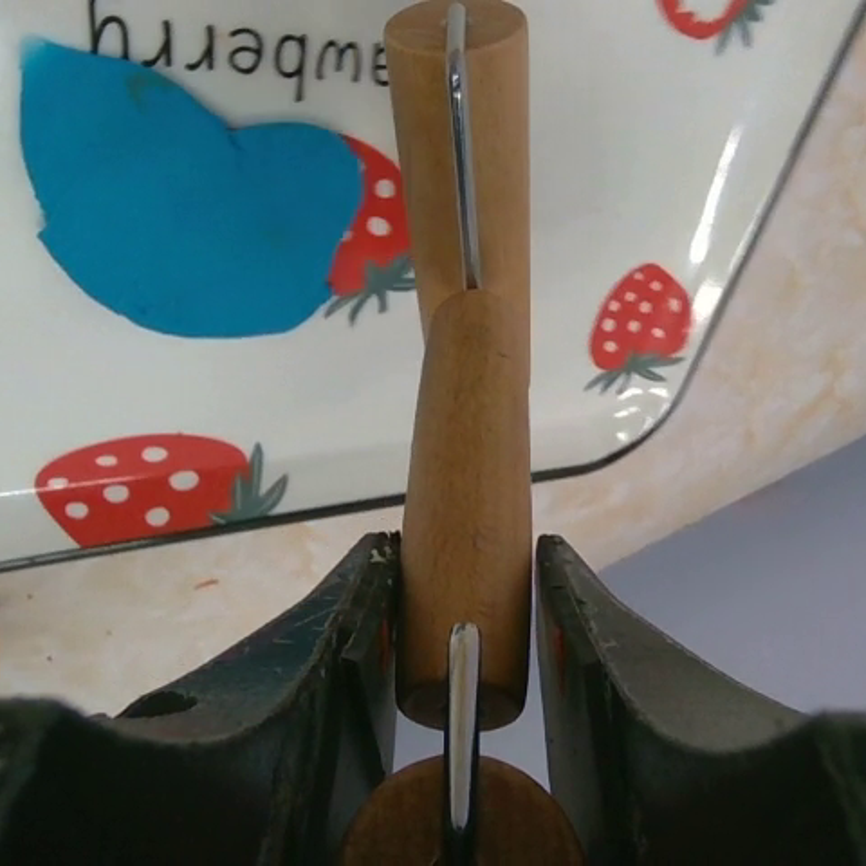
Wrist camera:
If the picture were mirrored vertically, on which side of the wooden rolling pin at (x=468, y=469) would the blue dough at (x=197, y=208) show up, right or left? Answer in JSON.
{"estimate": "left"}
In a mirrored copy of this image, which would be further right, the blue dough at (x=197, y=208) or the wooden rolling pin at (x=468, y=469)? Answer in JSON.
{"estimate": "the blue dough"}
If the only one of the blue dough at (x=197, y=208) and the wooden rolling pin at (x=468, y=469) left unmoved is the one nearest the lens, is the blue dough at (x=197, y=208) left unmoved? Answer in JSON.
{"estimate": "no"}
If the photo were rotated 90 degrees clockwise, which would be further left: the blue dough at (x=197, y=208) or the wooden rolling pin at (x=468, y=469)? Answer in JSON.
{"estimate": "the wooden rolling pin"}
